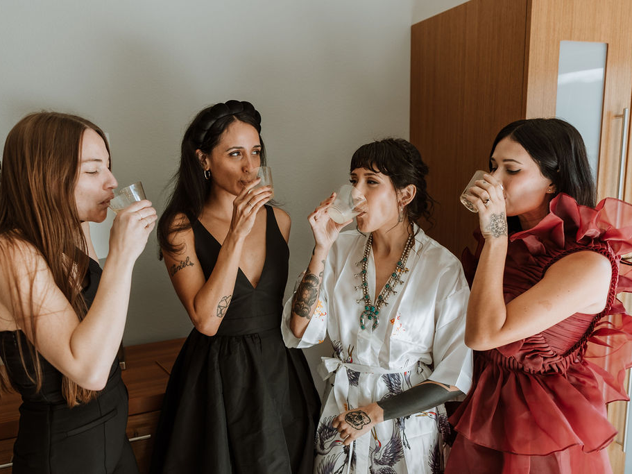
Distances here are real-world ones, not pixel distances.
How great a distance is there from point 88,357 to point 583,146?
1.35m

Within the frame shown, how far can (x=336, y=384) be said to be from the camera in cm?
155

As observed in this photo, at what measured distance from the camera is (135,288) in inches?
80.5

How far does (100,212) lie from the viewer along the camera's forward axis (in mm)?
1216

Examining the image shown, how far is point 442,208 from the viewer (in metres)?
2.12

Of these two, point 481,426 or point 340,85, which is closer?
point 481,426

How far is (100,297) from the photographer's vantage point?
107 cm

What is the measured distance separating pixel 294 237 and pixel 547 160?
1152 millimetres

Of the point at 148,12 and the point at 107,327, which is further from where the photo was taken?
the point at 148,12

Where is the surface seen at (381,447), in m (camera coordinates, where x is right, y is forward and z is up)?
(0.19, 1.50, -0.60)

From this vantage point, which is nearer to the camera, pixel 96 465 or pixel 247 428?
pixel 96 465

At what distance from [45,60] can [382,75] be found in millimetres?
1348

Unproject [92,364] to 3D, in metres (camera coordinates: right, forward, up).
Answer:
(-0.46, 1.05, -0.26)

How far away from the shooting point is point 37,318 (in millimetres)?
1039

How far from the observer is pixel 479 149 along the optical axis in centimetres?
190

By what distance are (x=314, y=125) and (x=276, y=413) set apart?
1230mm

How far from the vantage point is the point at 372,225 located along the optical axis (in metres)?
1.54

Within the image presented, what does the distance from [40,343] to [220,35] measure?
4.63 feet

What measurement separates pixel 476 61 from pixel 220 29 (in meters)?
0.98

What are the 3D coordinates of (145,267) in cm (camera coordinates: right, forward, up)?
(-68, 204, -12)

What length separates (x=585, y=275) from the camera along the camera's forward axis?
4.18ft

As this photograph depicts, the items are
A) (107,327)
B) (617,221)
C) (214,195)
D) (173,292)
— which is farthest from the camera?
(173,292)

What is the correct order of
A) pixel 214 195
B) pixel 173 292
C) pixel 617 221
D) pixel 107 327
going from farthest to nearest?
pixel 173 292 → pixel 214 195 → pixel 617 221 → pixel 107 327
